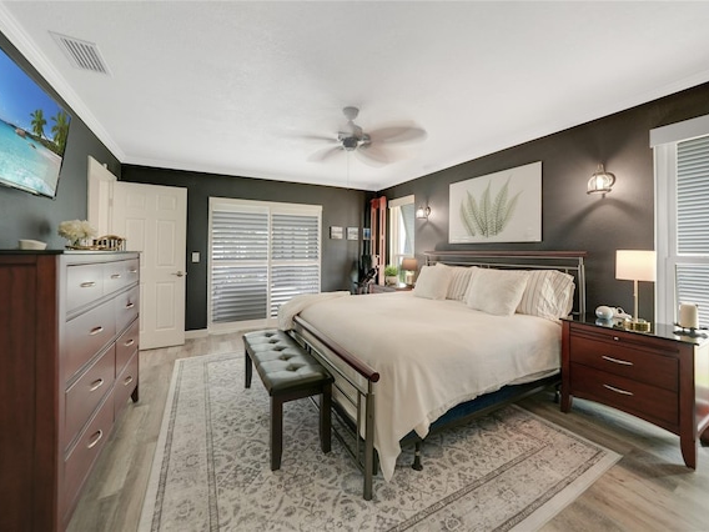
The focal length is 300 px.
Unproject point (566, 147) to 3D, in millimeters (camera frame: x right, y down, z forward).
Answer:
(2174, -1209, 3102)

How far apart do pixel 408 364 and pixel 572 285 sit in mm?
2079

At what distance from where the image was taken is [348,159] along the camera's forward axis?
14.1 ft

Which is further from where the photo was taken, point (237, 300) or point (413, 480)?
point (237, 300)

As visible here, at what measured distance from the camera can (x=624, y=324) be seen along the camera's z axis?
89.6 inches

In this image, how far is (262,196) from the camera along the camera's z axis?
524 centimetres

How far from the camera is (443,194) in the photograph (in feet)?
15.1

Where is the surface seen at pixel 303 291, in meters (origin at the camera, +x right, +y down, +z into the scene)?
(-0.95, 0.48, 5.72)

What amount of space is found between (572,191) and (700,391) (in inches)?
75.4

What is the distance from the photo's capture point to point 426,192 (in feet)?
16.2

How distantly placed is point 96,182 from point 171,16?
2939 millimetres

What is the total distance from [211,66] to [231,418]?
2.70m

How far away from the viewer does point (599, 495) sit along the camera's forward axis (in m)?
1.70

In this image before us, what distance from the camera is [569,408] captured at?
2.57 metres

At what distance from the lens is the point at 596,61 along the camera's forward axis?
2.09 meters

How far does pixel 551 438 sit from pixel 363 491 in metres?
1.50

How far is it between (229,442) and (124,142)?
373cm

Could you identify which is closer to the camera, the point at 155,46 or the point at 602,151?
the point at 155,46

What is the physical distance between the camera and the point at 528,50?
1.98m

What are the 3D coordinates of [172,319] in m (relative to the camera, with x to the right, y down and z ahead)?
(-2.63, 0.77, 4.42)

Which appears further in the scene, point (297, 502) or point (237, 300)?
point (237, 300)

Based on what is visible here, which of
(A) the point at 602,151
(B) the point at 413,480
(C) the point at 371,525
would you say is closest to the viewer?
(C) the point at 371,525

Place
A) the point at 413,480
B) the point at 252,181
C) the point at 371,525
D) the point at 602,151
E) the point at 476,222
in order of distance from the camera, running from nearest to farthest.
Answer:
1. the point at 371,525
2. the point at 413,480
3. the point at 602,151
4. the point at 476,222
5. the point at 252,181
